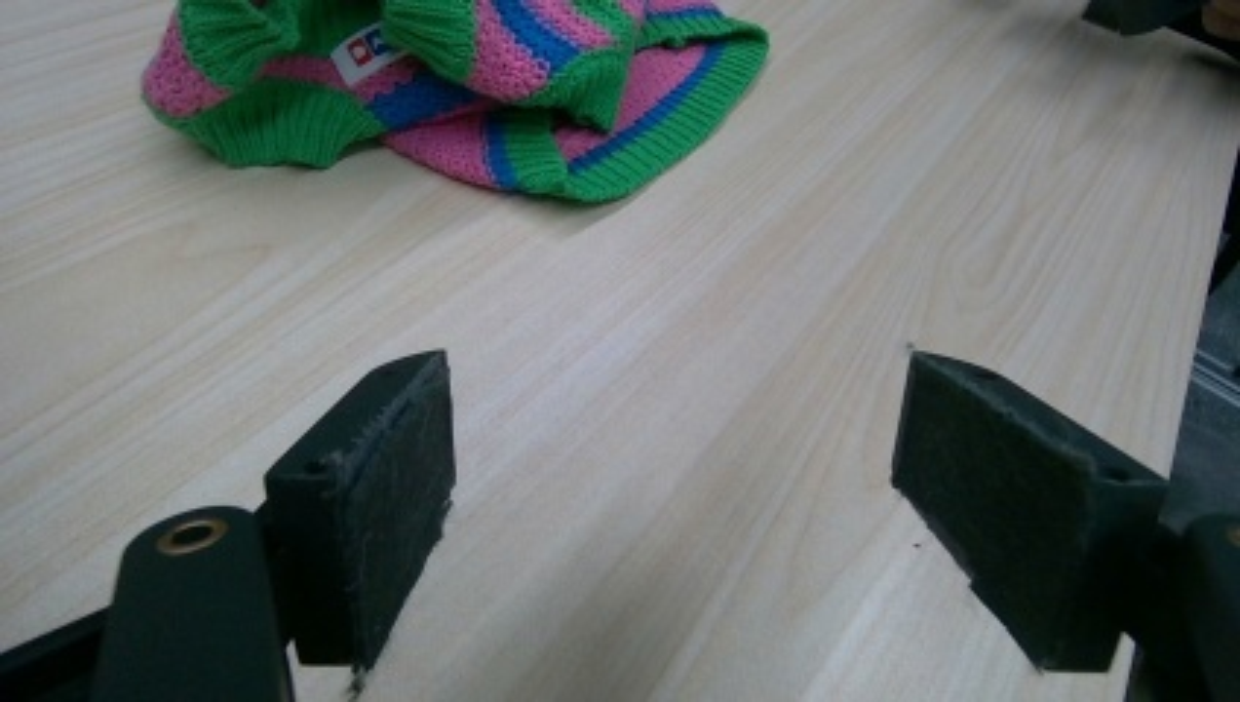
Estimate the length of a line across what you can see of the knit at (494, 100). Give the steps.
Actual span ≈ 19.6 cm
Edges: (147, 100), (735, 100)
Span in pixels = 735 − 147 = 588 px
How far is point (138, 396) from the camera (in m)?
0.15
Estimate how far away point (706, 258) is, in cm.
20.3
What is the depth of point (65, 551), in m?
0.13
